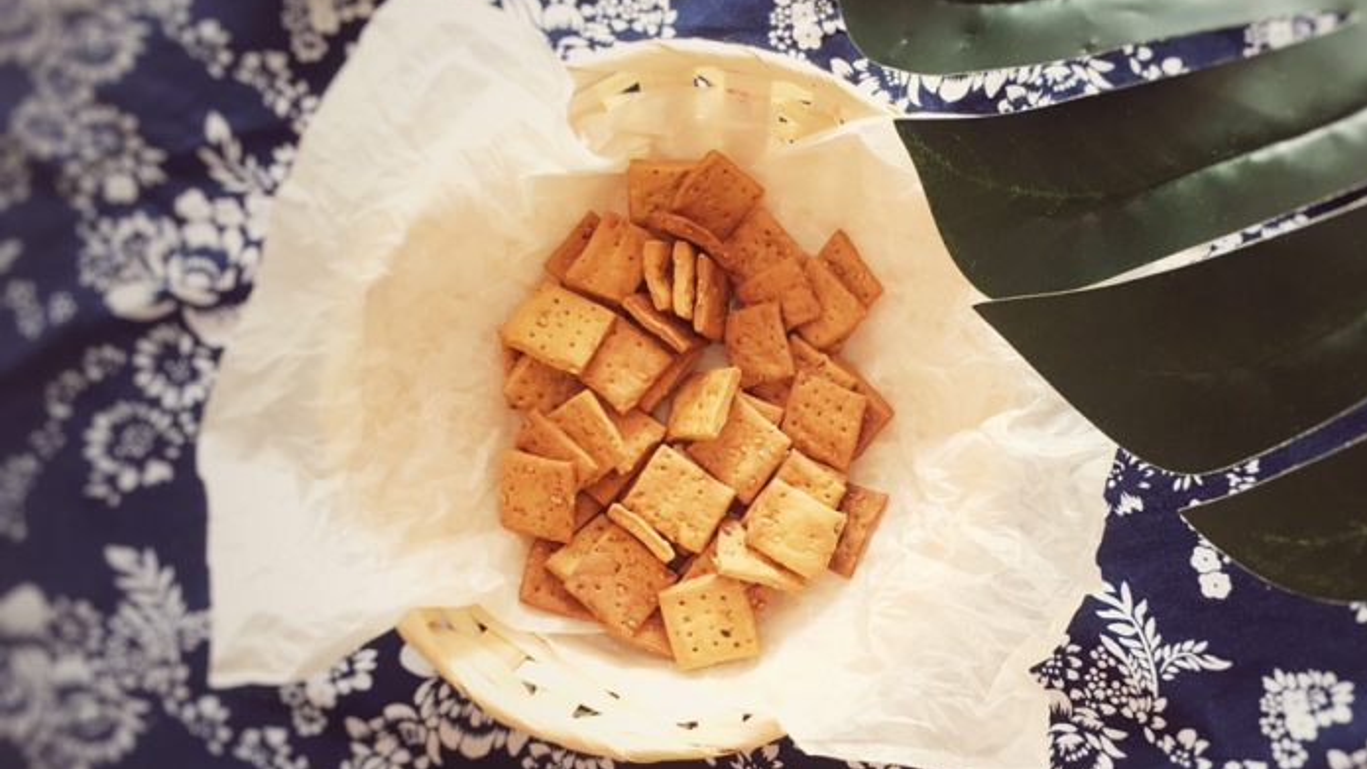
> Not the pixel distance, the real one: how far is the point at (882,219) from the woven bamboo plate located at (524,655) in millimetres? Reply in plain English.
Best guess: 166 mm.
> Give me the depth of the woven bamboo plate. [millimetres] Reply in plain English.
Roughly 486 mm.
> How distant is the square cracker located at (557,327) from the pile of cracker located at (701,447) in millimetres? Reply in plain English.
Close to 60 mm.
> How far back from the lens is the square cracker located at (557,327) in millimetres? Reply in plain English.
503 mm or so.
